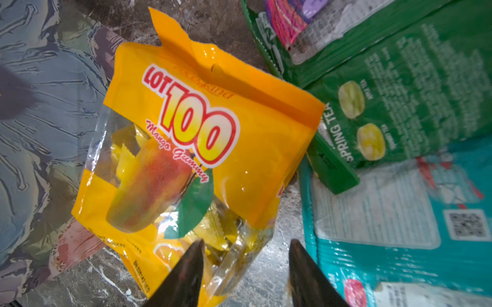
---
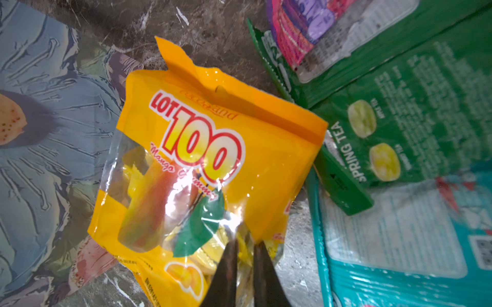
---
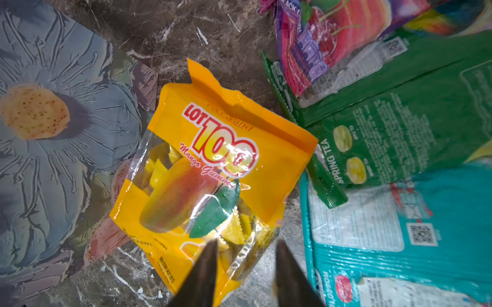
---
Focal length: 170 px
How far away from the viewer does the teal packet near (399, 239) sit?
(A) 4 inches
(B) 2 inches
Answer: (A)
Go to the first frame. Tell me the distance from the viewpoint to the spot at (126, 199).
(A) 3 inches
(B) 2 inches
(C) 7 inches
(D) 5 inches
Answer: (D)
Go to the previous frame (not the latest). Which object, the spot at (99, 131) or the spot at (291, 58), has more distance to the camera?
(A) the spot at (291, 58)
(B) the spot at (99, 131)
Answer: (B)
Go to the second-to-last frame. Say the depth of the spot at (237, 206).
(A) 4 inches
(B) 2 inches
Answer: (A)
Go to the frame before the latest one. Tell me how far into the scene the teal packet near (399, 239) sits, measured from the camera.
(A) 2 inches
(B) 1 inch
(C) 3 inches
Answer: (C)
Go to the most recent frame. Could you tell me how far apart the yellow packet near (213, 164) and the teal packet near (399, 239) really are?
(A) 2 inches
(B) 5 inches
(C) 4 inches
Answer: (B)
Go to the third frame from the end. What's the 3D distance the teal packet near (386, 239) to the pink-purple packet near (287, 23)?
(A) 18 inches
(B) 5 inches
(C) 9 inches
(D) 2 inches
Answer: (B)
